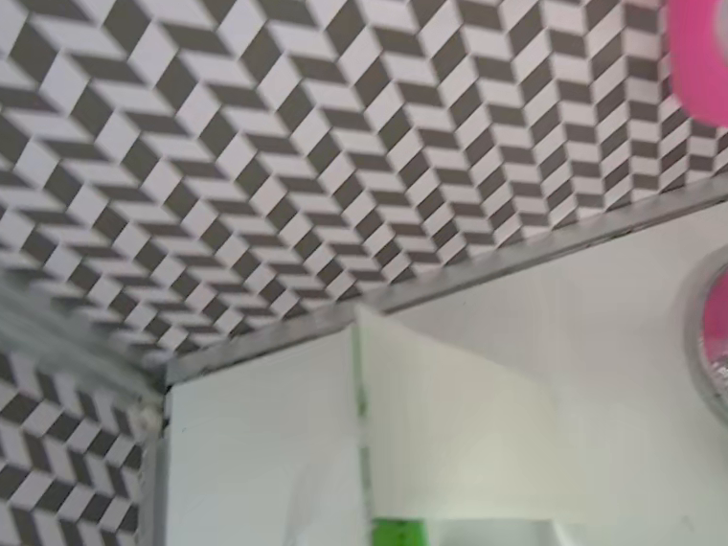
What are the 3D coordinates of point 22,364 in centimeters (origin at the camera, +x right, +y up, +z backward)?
(-23.7, -6.2, -54.3)

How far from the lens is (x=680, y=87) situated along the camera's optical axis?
0.361 metres

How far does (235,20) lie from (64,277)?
266 mm

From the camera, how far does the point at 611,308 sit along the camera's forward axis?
48.9 centimetres

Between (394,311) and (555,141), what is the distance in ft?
0.663

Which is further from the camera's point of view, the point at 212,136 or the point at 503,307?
the point at 503,307

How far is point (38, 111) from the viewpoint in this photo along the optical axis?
44.1 cm

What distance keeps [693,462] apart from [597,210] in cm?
21.5

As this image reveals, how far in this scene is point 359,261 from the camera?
1.880ft

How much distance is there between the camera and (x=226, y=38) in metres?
0.397

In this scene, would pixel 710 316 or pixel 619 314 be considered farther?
pixel 619 314

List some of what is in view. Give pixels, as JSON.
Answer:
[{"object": "cream receipt", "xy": [467, 421]}]

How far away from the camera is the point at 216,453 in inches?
22.63

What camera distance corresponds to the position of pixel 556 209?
533 millimetres

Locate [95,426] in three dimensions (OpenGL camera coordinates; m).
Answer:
(-0.204, -0.116, -0.586)

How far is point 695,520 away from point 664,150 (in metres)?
0.266

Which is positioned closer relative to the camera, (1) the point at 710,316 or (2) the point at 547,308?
(1) the point at 710,316

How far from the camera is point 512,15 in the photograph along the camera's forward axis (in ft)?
1.277
